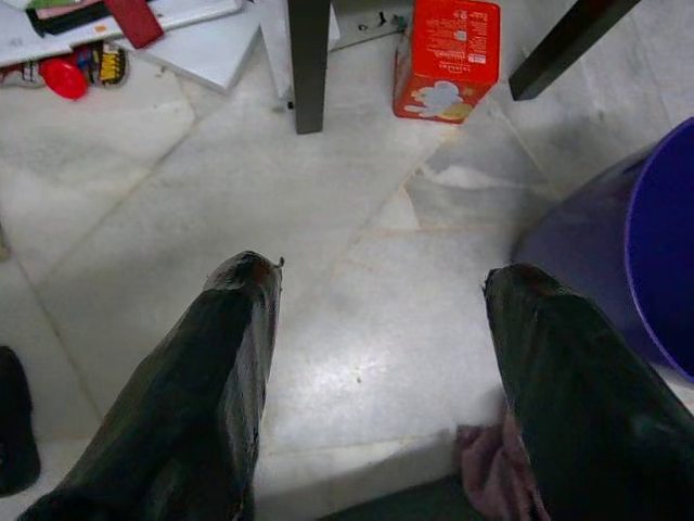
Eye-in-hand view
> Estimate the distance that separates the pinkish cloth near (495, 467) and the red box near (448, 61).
The distance of the pinkish cloth near (495, 467) from the red box near (448, 61) is about 52.2 cm.
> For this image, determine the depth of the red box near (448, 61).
From the lens, the red box near (448, 61) is about 55.1 cm away.
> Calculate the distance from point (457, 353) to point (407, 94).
The distance separating point (457, 353) and point (407, 94) is roughly 37.3 cm.
